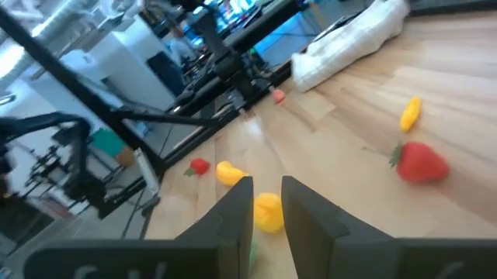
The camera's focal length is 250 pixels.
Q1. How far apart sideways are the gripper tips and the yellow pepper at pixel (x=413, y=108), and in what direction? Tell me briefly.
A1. 195mm right.

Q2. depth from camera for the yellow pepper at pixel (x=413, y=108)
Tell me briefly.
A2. Looks like 309mm.

